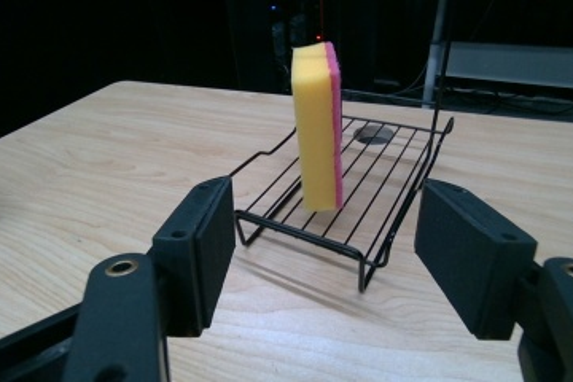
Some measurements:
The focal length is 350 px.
Operator: Hey, how wide's the yellow sponge? Reply in plain English.
Robot: The real width of the yellow sponge is roughly 29 millimetres.
Operator: What's the physical length of the yellow sponge? Reply in plain English.
Robot: The estimated length of the yellow sponge is 123 millimetres.
Operator: camera to the yellow sponge distance pls
Reply in plain English.
Robot: The camera is separated from the yellow sponge by 228 millimetres.
